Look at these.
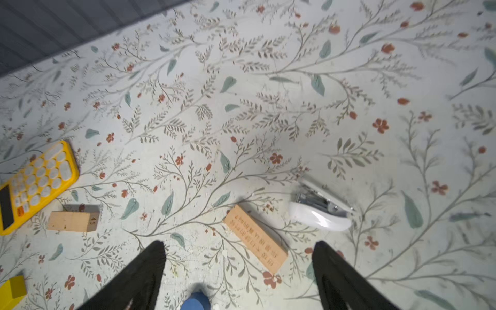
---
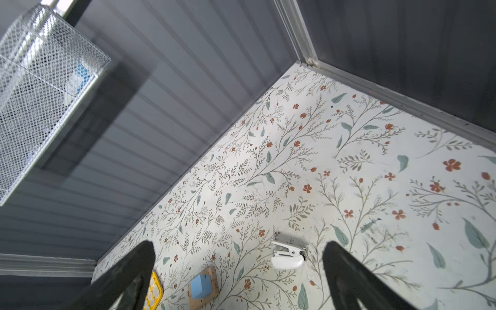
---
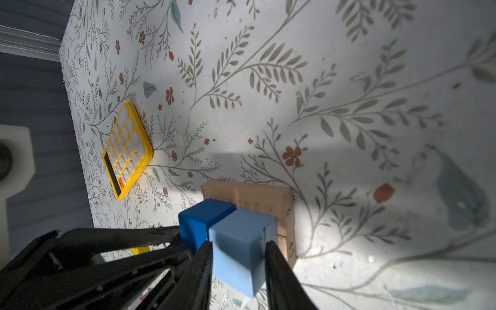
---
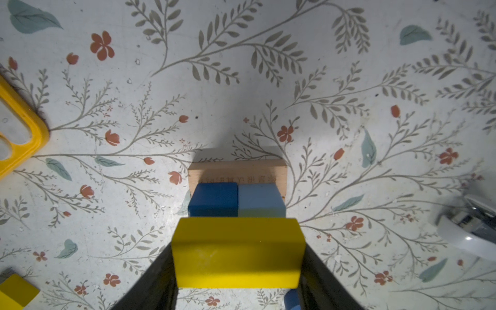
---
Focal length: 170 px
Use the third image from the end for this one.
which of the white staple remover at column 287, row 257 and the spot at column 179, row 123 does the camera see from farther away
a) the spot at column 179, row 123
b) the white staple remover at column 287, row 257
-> a
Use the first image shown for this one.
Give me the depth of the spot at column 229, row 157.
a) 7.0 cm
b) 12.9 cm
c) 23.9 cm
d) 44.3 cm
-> c
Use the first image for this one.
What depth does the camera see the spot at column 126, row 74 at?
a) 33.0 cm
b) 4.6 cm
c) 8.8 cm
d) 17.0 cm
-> a
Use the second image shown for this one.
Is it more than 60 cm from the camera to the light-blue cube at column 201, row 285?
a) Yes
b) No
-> b
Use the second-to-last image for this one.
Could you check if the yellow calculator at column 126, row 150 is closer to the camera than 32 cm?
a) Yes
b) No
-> a
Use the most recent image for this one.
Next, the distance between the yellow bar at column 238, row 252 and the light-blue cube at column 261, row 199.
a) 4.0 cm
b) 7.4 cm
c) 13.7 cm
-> a
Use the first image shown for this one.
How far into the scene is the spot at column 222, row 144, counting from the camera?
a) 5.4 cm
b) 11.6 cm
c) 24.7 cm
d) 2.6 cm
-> c
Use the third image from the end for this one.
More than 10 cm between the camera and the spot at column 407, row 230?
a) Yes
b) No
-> a
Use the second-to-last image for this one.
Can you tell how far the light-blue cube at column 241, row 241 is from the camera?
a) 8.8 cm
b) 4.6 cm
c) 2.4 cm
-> a
